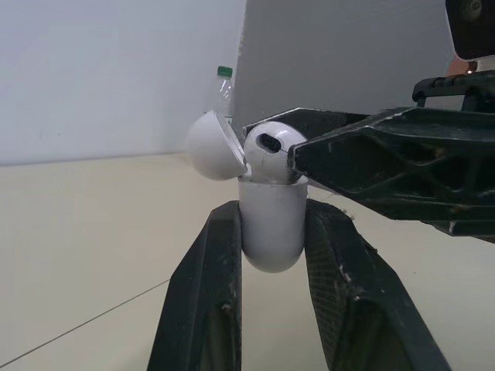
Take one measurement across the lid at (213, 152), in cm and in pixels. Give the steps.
Real size: about 1.7 cm
Edges: (197, 119), (227, 179)
Size in the image = sqrt((227 - 197)^2 + (179 - 119)^2) = 67 px
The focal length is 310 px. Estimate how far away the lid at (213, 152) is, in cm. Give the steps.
Depth = focal length * real size / size in the image = 310 * 1.7 / 67 = 7.9 cm
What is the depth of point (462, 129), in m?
0.068
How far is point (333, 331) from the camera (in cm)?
6.5
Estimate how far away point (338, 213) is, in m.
0.079
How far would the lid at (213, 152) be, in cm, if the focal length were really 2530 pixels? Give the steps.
Depth = focal length * real size / size in the image = 2530 * 1.7 / 67 = 64.2 cm
